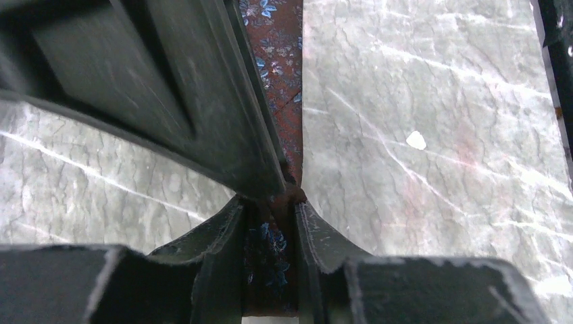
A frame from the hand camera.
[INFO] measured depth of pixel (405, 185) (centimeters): 15.1
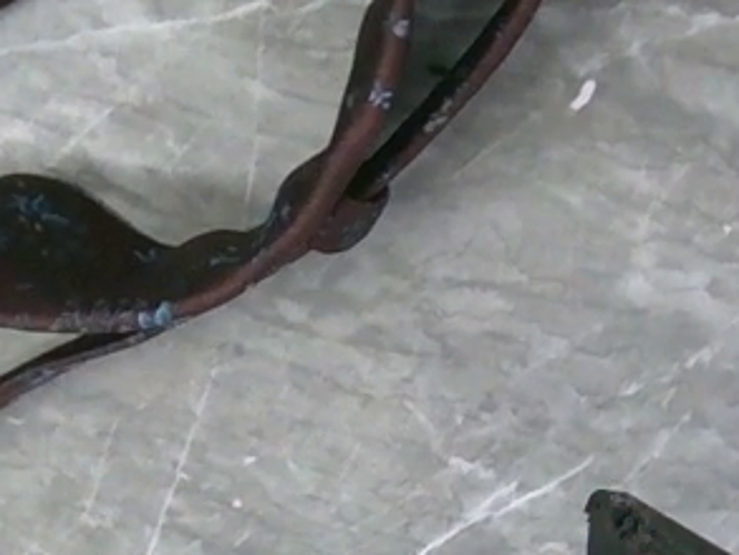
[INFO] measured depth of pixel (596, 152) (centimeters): 28.7
